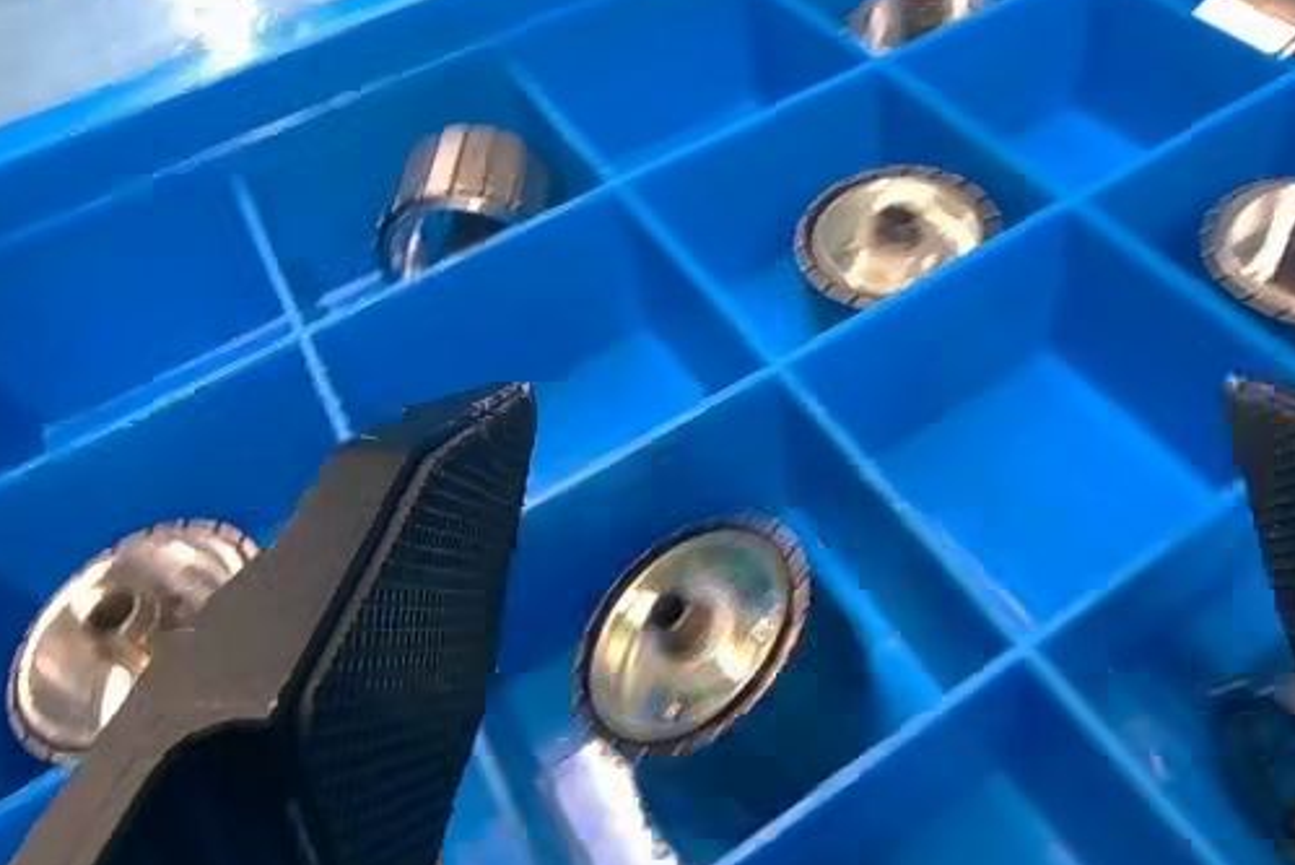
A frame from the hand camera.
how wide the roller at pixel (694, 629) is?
3.4 centimetres
